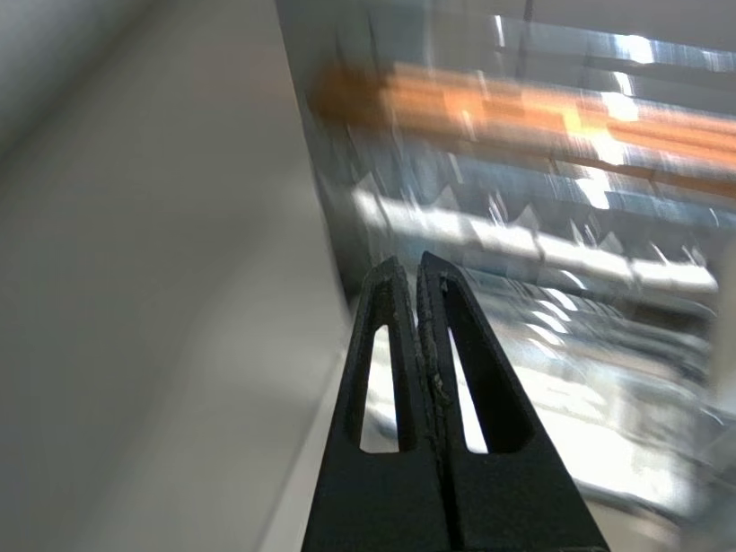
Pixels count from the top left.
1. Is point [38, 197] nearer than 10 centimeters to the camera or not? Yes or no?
No
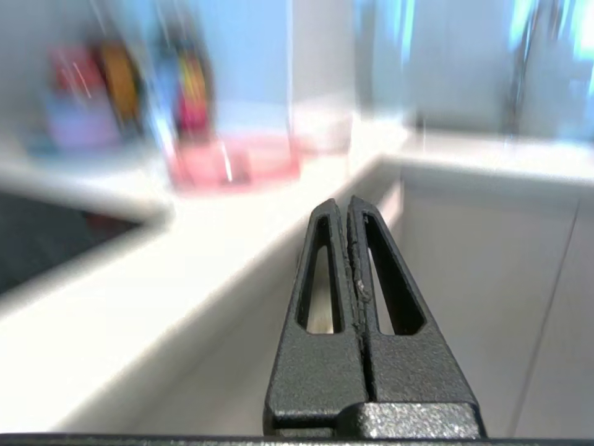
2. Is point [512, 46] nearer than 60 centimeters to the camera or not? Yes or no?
No
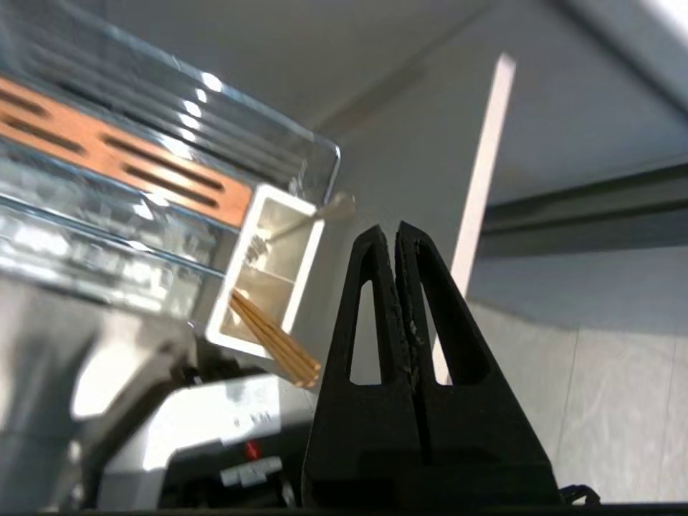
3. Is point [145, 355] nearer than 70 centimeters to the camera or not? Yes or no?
No
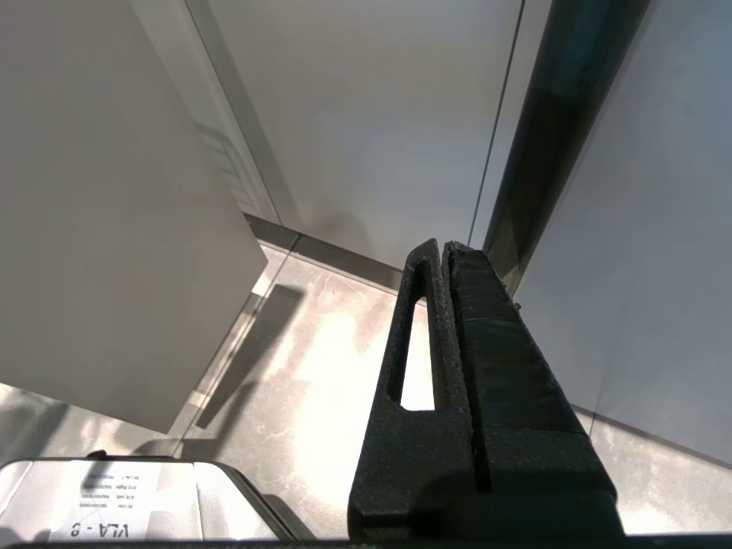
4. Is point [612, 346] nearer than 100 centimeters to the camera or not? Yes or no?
Yes
